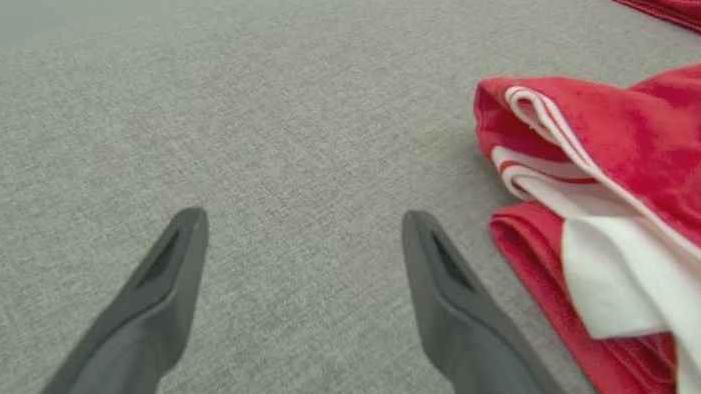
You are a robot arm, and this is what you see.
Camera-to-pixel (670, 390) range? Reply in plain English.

Close to 0.135 meters.

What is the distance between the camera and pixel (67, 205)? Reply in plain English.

It's 0.161 meters away.

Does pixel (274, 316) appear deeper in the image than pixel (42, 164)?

no

